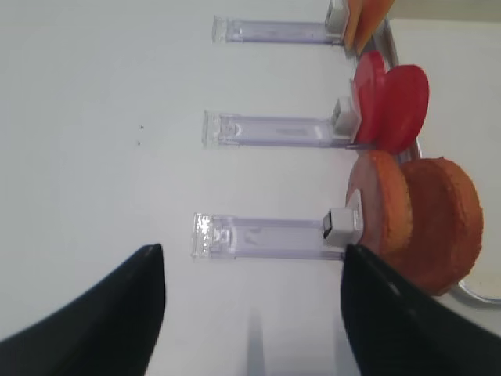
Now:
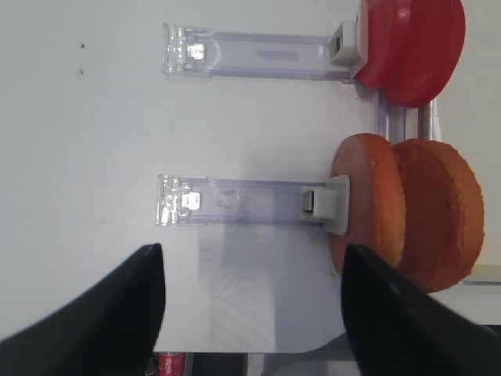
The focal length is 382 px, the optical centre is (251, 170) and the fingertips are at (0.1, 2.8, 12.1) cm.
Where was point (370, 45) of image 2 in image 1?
[362, 109]
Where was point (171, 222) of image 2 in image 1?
[204, 254]
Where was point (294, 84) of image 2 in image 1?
[306, 149]
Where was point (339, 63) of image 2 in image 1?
[341, 132]
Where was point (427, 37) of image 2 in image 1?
[402, 95]
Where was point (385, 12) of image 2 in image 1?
[368, 83]
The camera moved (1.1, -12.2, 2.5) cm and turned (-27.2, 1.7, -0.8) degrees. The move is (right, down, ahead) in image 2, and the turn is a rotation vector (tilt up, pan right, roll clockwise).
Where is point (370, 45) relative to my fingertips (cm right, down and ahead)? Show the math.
Match in image 1: (362, 109)
Lens distortion: small
Without the rotation = (362, 109) rotated by (27.2, -1.7, 0.8) degrees = (375, -106)
Disparity in y = -106 - 45 = -151 px
Pixels from centre = -106 - 170 = -276 px
Depth = (focal length * move down - pixels from centre * move ahead) / disparity = (382 * (-12.2) - (-276) * 2.5) / (-151) = (-4660.4 - (-690)) / (-151) = -3970.4 / (-151) = 26.3 cm
Right of the camera = (x - centre x) * depth / focal length = (370 - 251) * 26.3 / 382 = 8.2 cm
Down from the camera = (y - centre y) * depth / focal length = (45 - 170) * 26.3 / 382 = -8.6 cm
From the fingertips = (right, down, depth) - fingertips = (8.2, -8.6, 26.3) - (0.1, 2.8, 12.1) = (8.1, -11.4, 14.2) cm
Between the fingers? no
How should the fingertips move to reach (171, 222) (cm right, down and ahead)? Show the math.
Match in image 1: (204, 254)
Lens distortion: small
Without the rotation = (204, 254) rotated by (27.2, -1.7, 0.8) degrees = (192, 68)
Disparity in y = 68 - 222 = -154 px
Pixels from centre = 68 - 170 = -102 px
Depth = (focal length * move down - pixels from centre * move ahead) / disparity = (382 * (-12.2) - (-102) * 2.5) / (-154) = (-4660.4 - (-255)) / (-154) = -4405.4 / (-154) = 28.6 cm
Right of the camera = (x - centre x) * depth / focal length = (171 - 251) * 28.6 / 382 = -6.0 cm
Down from the camera = (y - centre y) * depth / focal length = (222 - 170) * 28.6 / 382 = 3.9 cm
From the fingertips = (right, down, depth) - fingertips = (-6.0, 3.9, 28.6) - (0.1, 2.8, 12.1) = (-6.1, 1.1, 16.5) cm
Between the fingers? no
